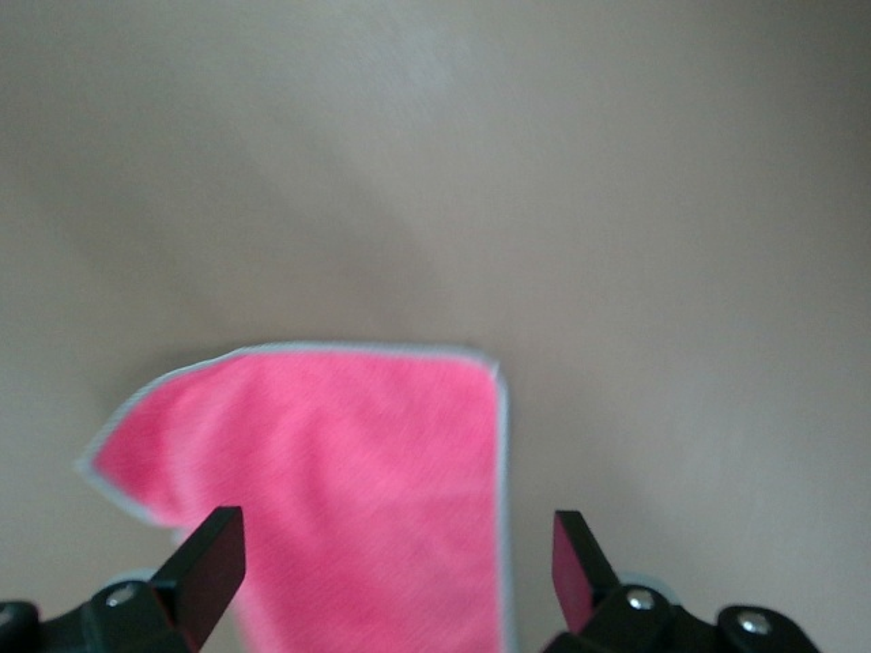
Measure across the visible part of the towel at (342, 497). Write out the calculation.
Physical span ≈ 22.2 cm
Edges: (112, 497), (505, 497)
Span in pixels = 505 - 112 = 393 px
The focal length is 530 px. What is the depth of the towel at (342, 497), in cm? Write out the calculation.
Depth = focal length * physical span / span in pixels = 530 * 22.2 / 393 = 29.9 cm
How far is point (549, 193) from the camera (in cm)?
25.9
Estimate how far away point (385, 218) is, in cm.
26.6
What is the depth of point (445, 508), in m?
0.279
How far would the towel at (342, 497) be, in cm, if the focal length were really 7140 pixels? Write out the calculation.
Depth = focal length * physical span / span in pixels = 7140 * 22.2 / 393 = 403.3 cm
